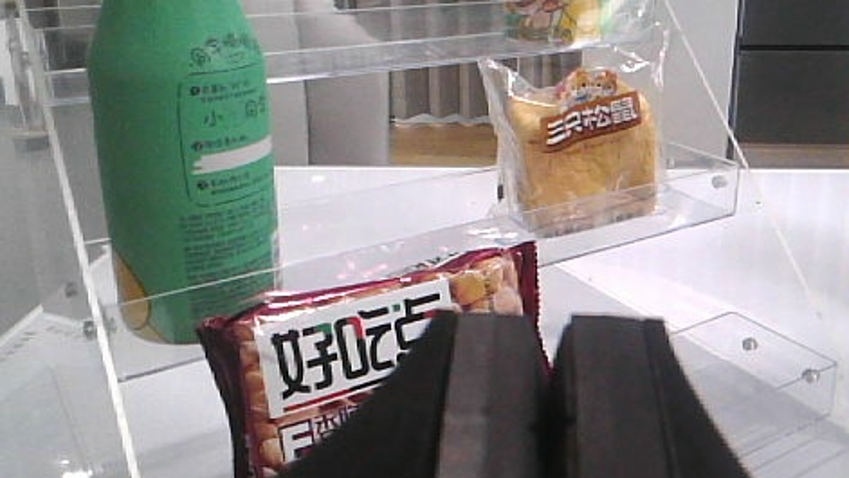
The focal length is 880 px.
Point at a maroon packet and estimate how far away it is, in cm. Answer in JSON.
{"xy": [298, 359], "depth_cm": 33.0}
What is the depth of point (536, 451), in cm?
8.7
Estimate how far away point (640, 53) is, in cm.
49.2
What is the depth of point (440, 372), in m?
0.099
